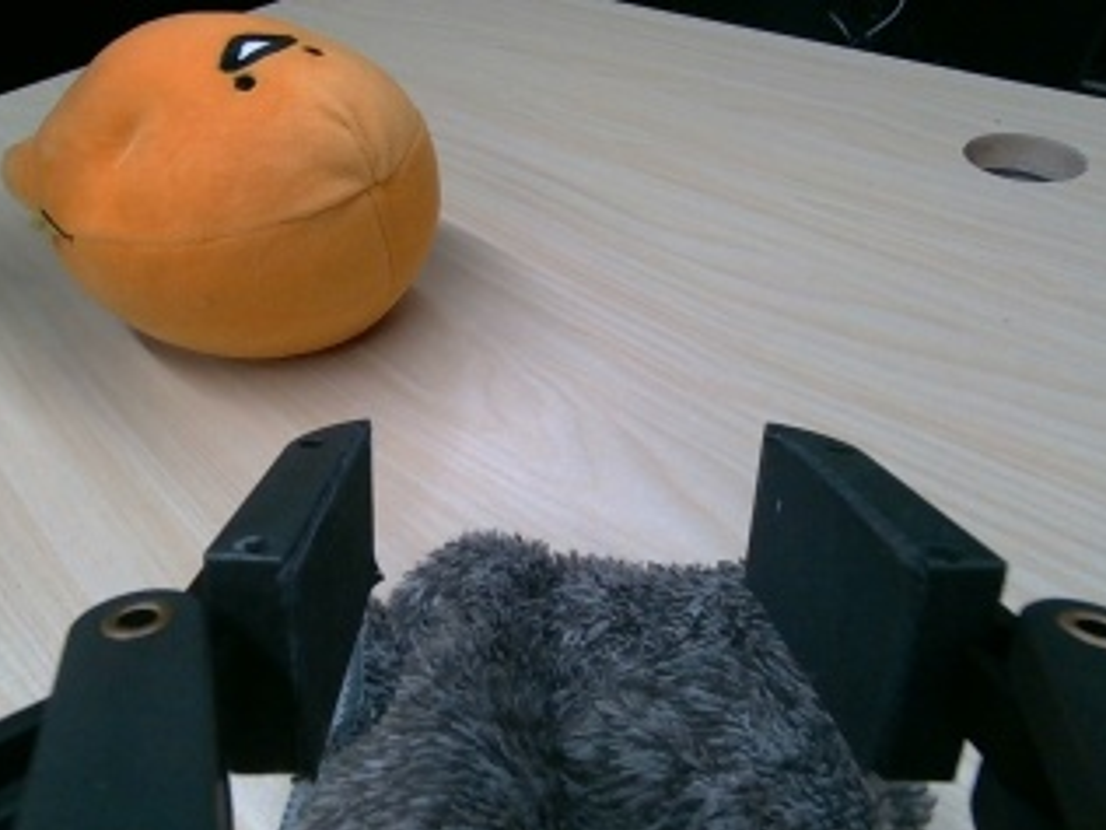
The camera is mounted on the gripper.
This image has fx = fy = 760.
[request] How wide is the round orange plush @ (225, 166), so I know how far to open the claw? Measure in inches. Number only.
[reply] 4.6
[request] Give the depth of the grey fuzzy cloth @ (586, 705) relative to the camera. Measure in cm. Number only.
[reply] 14.4
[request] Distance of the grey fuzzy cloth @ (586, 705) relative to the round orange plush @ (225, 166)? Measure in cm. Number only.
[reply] 17.5
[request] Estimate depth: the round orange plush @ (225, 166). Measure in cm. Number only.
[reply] 21.8
